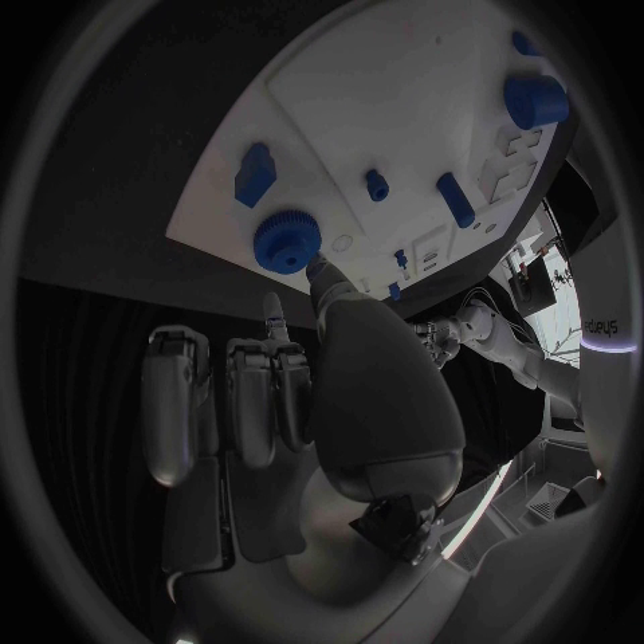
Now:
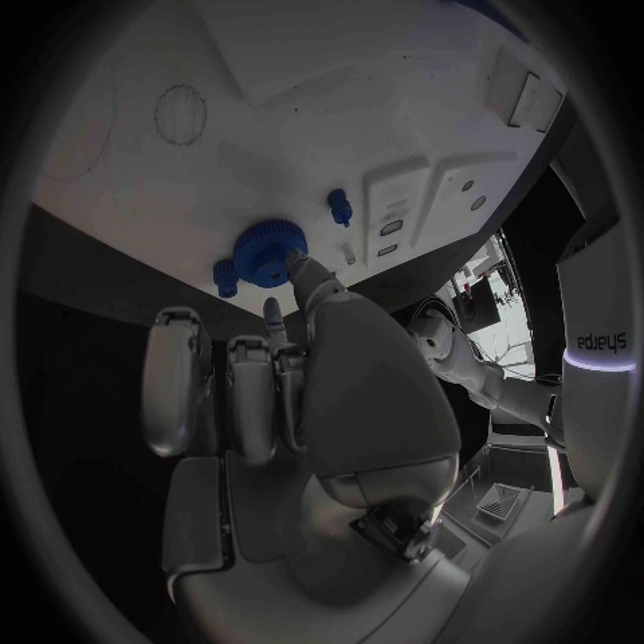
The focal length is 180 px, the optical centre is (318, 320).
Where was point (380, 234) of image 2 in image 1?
[422, 262]
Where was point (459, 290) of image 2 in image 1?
[515, 270]
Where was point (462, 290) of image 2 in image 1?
[518, 270]
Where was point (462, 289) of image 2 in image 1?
[518, 269]
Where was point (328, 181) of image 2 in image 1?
[393, 250]
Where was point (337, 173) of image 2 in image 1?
[397, 246]
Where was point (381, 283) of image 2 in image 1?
[429, 282]
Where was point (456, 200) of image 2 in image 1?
[470, 232]
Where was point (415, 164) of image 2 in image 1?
[437, 230]
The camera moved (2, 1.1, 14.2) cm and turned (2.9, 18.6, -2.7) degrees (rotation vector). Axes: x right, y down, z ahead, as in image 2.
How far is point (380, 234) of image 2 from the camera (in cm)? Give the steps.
Same point in image 1: (422, 262)
Lens distortion: too large to triangulate
Depth by eye ≈ 16.0 cm
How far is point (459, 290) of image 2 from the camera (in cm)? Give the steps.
Same point in image 1: (515, 270)
Lens distortion: too large to triangulate
Depth by eye ≈ 143.2 cm
